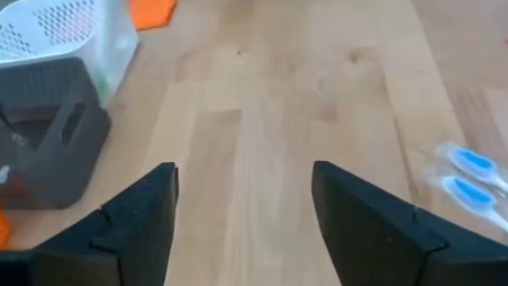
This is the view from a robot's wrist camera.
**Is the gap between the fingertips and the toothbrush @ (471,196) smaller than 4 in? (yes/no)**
No

